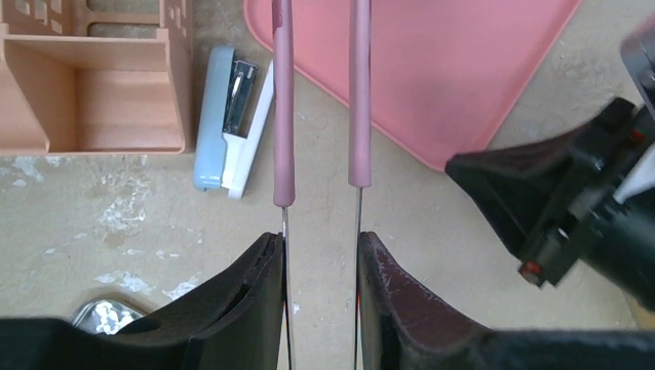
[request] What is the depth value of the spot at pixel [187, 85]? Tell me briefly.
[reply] Around 30.1 centimeters.
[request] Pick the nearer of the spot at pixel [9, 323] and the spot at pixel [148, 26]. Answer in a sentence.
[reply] The spot at pixel [9, 323] is in front.
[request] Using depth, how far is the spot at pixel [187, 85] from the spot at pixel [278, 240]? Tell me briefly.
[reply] approx 20.4 centimeters
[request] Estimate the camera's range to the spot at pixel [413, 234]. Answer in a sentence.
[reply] It's 36.0 centimeters away.
